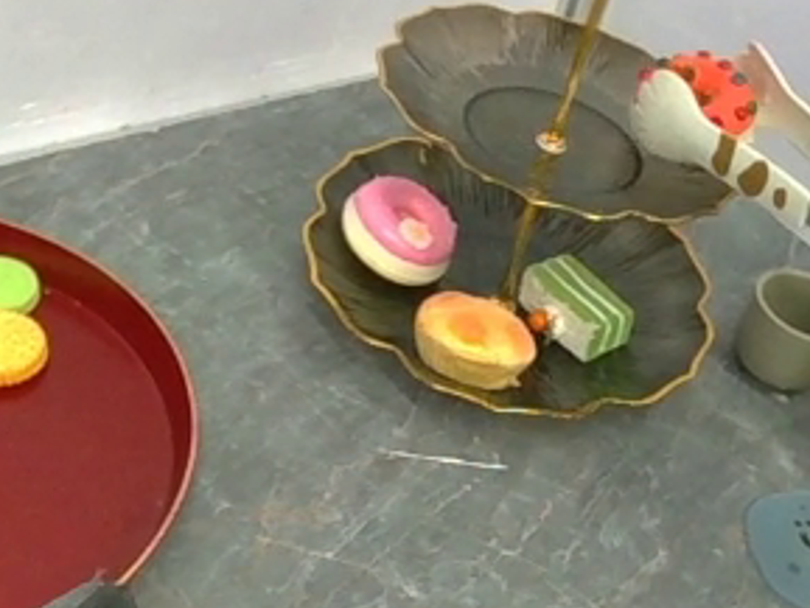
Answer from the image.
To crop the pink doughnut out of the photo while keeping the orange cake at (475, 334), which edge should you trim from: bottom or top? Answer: Top.
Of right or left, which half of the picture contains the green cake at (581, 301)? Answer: Right.
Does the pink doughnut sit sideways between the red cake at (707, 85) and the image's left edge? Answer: Yes.
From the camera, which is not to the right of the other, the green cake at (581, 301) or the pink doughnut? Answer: The pink doughnut.
